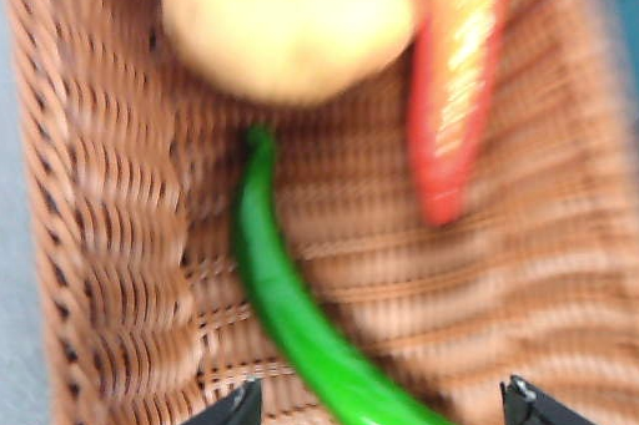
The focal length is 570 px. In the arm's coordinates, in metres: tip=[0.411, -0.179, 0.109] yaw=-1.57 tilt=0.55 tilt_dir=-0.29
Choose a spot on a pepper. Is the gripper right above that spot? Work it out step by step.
Pepper: at (340, 370)
Going straight down, the gripper lands at: (352, 389)
Offset right in the image ≈ -0.004 m
Offset up in the image ≈ 0.007 m
Image right, in the arm's axes = (cos(yaw), sin(yaw)) = (cos(-1.57), sin(-1.57)) = (0.001, -1.000)
Image up, in the arm's axes = (-sin(yaw), cos(yaw)) = (1.000, 0.001)
Move = offset right × image right + offset up × image up = -0.004 × (0.001, -1.000) + 0.007 × (1.000, 0.001) = (0.007, 0.004) m
Goal = tip + move = (0.411, -0.179) + (0.007, 0.004) = (0.418, -0.175) m
Distance to move = √(0.007² + 0.004²) = 0.008 m
Lined up (within 0.02 m)? 0.008 < 0.02, so yes
